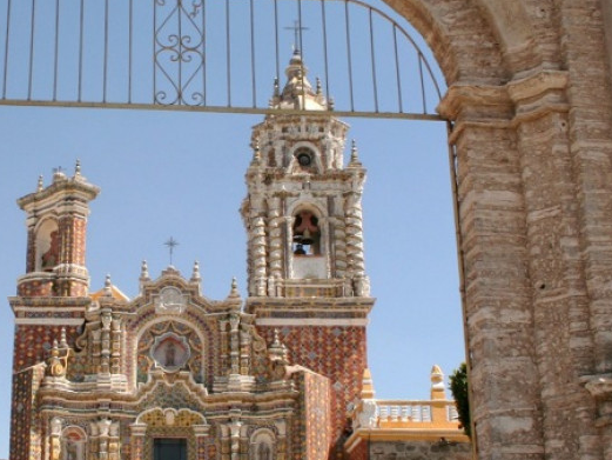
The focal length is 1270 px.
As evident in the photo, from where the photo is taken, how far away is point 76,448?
35670 mm

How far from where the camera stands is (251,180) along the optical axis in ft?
134

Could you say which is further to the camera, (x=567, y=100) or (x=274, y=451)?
(x=274, y=451)

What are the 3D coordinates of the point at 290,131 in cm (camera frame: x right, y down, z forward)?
(-51, -322, 4184)

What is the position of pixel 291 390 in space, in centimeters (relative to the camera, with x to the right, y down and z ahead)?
(-41, 456, 3642)

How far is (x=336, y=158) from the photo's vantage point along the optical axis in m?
41.7

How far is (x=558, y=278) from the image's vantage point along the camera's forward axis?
8537 mm

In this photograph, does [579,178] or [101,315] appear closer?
[579,178]

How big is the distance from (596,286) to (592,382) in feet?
2.28

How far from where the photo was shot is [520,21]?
9.22 metres

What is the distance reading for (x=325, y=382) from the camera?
122 ft

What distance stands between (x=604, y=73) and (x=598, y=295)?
1.64 metres

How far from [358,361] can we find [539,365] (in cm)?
2949

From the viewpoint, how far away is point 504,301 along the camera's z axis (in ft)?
28.3

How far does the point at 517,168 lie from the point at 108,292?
1209 inches

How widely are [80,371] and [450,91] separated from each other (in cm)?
2947

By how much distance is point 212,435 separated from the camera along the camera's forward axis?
3637cm

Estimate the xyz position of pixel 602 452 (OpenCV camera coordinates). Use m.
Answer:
(1.81, 1.37, 8.04)

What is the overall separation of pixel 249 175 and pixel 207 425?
8734 millimetres

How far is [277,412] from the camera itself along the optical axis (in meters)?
36.2
